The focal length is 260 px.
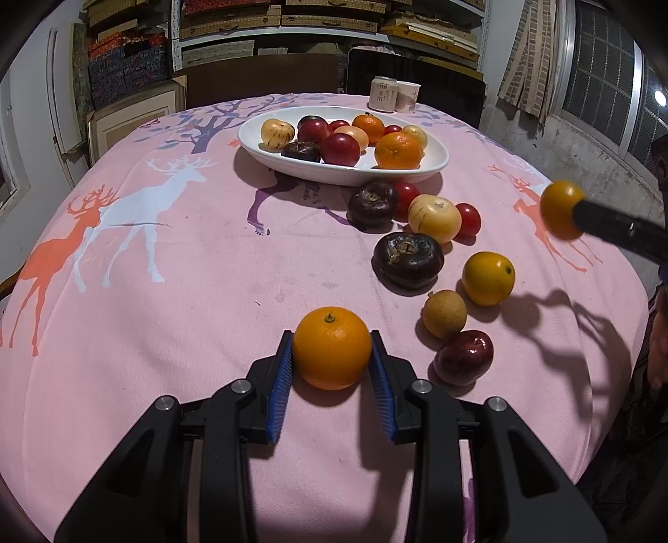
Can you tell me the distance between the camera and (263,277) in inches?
6.20

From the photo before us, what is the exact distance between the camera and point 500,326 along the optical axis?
0.464 feet

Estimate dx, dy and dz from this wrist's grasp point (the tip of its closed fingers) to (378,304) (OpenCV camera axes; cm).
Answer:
(2.9, -1.7, 2.0)

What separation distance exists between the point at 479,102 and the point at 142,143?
191.0 cm

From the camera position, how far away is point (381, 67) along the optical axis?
1031mm

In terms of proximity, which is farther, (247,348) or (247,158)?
(247,158)

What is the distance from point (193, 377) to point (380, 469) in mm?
97

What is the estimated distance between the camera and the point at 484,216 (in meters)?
0.230

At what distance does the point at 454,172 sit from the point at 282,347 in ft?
1.052

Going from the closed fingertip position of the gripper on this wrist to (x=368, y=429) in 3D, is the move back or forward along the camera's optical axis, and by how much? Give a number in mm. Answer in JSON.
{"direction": "back", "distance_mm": 31}

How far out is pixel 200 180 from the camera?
23.7 cm

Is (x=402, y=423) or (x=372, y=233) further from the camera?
(x=372, y=233)

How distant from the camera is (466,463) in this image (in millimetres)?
81

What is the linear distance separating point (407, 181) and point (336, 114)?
23.1 cm

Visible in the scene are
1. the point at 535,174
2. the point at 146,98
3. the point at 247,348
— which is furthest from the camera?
the point at 146,98

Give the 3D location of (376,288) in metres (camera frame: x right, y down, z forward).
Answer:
(0.029, 0.008, 0.158)

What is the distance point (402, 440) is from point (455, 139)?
20.88 inches

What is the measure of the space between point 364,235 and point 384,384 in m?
0.131

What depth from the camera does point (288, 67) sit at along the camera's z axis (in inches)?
39.82

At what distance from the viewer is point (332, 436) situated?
0.096 meters

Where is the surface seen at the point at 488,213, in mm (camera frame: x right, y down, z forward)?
(173, -68, 235)

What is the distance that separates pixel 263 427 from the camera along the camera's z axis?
6.3 cm

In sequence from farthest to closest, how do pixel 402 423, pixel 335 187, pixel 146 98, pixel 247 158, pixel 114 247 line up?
pixel 146 98, pixel 247 158, pixel 335 187, pixel 114 247, pixel 402 423

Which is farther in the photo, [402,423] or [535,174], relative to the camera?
[535,174]

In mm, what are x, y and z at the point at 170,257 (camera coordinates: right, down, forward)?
(-115, -13, 159)

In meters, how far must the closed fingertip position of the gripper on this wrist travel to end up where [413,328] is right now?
0.049

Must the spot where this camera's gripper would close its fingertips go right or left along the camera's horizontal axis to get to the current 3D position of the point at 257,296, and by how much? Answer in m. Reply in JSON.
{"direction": "left", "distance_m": 0.043}
